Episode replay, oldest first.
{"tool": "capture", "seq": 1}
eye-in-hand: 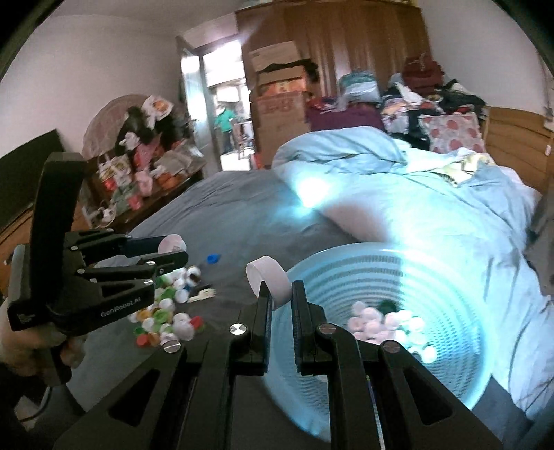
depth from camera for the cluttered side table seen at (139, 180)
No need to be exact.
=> 4 feet.
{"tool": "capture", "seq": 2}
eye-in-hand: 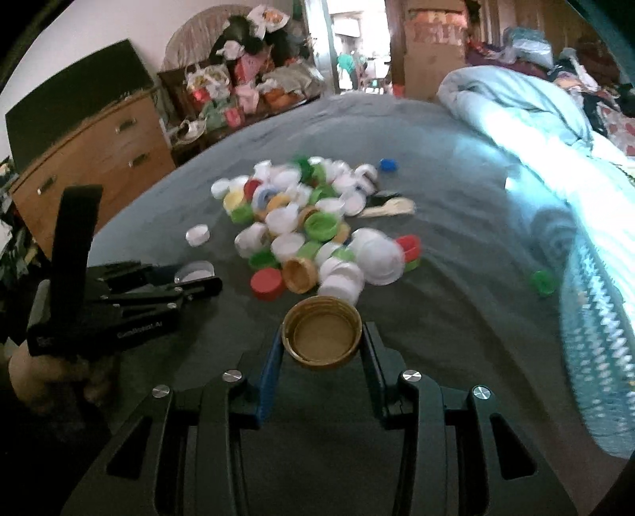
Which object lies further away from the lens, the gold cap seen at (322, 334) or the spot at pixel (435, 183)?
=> The spot at pixel (435, 183).
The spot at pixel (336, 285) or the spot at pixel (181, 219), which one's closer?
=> The spot at pixel (336, 285).
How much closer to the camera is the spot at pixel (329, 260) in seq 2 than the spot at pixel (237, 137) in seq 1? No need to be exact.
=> 12 feet.
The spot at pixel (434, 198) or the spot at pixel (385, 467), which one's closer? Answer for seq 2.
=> The spot at pixel (385, 467).
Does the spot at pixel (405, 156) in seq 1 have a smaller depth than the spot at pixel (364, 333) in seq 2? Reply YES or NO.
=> NO.
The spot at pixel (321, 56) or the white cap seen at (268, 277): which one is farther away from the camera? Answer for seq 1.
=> The spot at pixel (321, 56).
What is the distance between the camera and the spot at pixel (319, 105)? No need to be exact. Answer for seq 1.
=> 5 feet.
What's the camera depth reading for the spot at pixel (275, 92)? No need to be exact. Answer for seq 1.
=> 5 feet.
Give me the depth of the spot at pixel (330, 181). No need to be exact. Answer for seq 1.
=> 2 feet.
